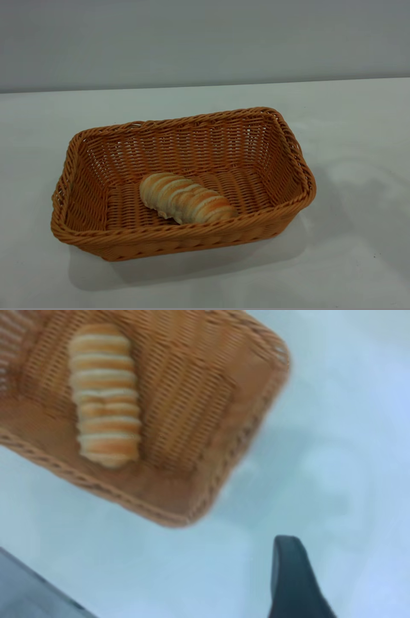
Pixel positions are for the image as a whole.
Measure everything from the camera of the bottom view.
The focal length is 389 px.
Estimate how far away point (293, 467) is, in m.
0.441
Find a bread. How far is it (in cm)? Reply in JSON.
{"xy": [105, 392], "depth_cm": 37.8}
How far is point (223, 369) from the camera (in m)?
0.418
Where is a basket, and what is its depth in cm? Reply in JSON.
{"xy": [212, 469], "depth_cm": 37.1}
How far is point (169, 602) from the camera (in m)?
0.451
